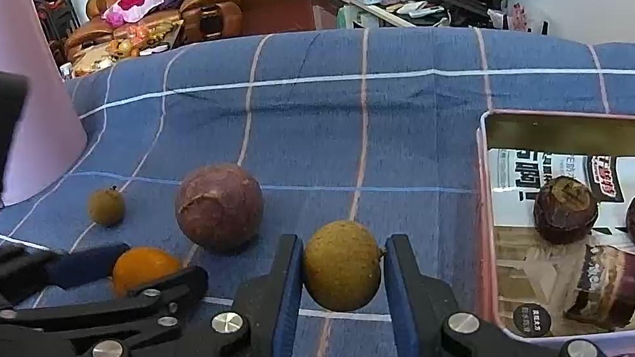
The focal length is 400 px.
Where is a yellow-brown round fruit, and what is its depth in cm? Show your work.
Position in the image: (340, 257)
Edges: (341, 220), (341, 311)
Size in pixels = 311 - 220 = 91 px
Actual size ~ 2.7 cm
Depth = focal length * actual size / size in pixels = 400 * 2.7 / 91 = 11.9 cm
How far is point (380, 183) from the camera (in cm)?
25.3
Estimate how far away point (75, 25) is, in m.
3.284
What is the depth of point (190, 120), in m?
0.321
